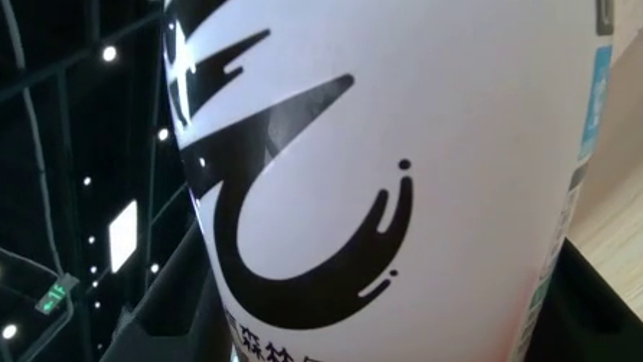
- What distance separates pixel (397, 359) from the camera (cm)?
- 7.3 cm
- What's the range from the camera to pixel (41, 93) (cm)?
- 317.1 cm
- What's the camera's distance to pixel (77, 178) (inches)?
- 143.9 in
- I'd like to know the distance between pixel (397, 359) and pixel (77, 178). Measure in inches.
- 159.2 in
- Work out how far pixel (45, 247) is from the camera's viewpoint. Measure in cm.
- 357.5 cm
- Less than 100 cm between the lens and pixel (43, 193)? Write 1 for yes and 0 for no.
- 0
